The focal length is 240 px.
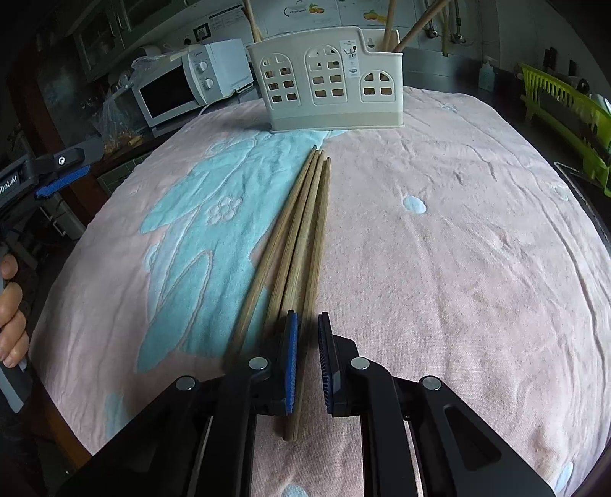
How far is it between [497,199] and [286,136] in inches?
10.38

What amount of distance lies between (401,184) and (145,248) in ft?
0.852

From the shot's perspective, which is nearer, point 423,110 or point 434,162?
point 434,162

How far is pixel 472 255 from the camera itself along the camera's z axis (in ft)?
0.439

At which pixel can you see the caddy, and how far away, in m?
[328,84], 0.233 m

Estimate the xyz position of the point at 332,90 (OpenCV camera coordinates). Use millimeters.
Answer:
(35, -214, 240)

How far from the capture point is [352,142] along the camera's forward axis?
24.7 centimetres

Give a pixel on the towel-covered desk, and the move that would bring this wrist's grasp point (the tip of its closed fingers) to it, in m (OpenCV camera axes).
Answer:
(458, 249), offset (0.107, -0.044, 0.010)

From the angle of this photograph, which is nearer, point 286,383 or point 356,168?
point 286,383

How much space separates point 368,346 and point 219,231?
0.152 metres

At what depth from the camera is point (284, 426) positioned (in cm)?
9.8

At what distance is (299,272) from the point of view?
5.99 inches

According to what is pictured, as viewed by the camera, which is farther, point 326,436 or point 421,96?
point 421,96

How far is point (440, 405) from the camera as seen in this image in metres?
0.053

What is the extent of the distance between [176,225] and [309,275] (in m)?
0.159

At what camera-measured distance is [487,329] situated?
0.103m

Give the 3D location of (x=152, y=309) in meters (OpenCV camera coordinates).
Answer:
(-0.123, 0.040, 0.158)

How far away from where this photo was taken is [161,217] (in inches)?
9.15

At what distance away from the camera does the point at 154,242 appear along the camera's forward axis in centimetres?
20.8
